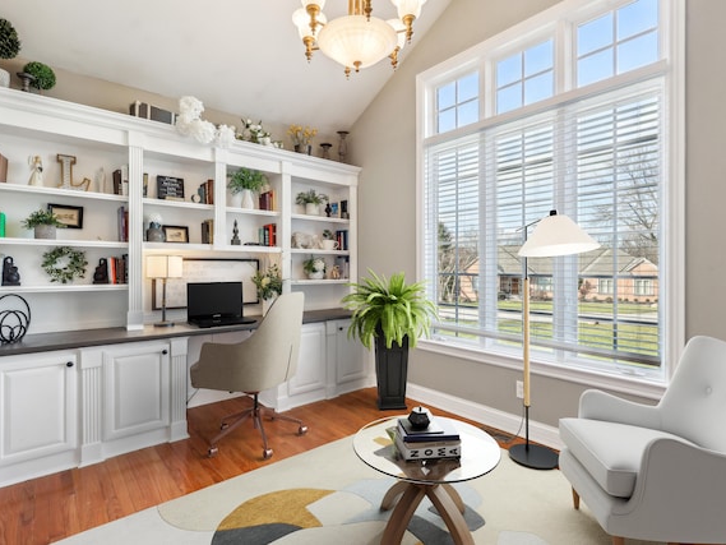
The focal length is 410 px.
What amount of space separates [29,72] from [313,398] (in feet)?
10.7

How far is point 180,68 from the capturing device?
11.0 feet

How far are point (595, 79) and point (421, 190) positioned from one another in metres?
1.56

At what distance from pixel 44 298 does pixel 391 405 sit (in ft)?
9.23

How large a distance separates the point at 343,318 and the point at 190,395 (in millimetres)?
1525

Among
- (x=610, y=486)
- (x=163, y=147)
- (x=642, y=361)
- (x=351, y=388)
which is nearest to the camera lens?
(x=610, y=486)

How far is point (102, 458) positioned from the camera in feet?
8.71

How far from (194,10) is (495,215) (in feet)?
9.02

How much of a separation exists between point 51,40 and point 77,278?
168 centimetres

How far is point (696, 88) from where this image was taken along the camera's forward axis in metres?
2.26

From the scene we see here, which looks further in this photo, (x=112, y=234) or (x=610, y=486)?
(x=112, y=234)

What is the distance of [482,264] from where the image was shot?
133 inches

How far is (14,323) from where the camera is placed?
2.84m

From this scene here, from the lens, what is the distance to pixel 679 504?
4.94 ft

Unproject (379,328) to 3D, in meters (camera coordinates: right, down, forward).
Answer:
(0.14, 0.49, 3.56)

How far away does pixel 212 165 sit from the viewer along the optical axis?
140 inches

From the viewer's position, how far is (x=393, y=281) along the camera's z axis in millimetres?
3480

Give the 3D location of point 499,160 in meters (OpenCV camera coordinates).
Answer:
(1.09, -0.89, 3.26)

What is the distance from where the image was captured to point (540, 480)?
2.37 metres

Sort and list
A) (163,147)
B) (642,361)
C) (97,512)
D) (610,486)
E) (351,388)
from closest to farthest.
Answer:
(610,486), (97,512), (642,361), (163,147), (351,388)

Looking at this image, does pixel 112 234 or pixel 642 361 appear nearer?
pixel 642 361

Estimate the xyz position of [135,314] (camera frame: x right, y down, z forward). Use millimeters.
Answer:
(-1715, 319, 3093)

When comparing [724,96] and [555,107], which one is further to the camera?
[555,107]
